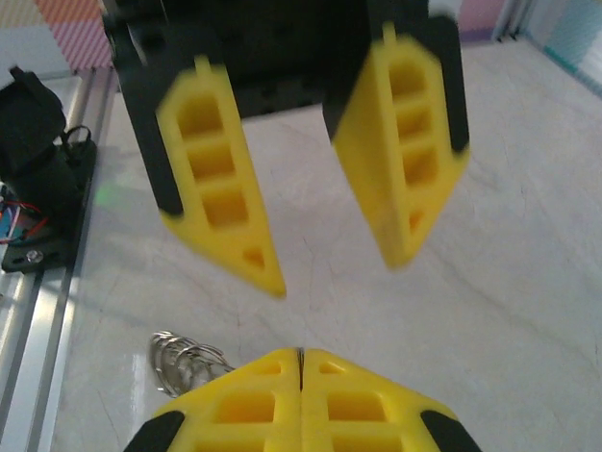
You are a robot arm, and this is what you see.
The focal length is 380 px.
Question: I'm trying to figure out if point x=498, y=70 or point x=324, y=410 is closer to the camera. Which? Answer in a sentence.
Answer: Between point x=324, y=410 and point x=498, y=70, the nearer to the camera turns out to be point x=324, y=410.

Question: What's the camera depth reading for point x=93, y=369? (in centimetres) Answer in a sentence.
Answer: The estimated depth of point x=93, y=369 from the camera is 31.6 cm.

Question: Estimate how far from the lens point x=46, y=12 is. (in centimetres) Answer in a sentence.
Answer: Point x=46, y=12 is at a depth of 55.8 cm.

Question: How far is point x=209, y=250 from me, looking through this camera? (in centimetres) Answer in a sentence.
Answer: From the viewpoint of this photo, point x=209, y=250 is 9.6 cm away.

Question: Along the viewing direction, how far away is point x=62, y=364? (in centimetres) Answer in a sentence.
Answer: In this image, the depth of point x=62, y=364 is roughly 31.9 cm.

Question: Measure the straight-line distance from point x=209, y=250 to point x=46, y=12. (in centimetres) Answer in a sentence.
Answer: The distance from point x=209, y=250 to point x=46, y=12 is 66.9 cm.

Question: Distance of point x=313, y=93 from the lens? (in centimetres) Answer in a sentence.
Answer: In camera coordinates, point x=313, y=93 has a depth of 14.8 cm.

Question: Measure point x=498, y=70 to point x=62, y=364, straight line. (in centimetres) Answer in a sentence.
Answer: The distance from point x=498, y=70 to point x=62, y=364 is 70.2 cm.

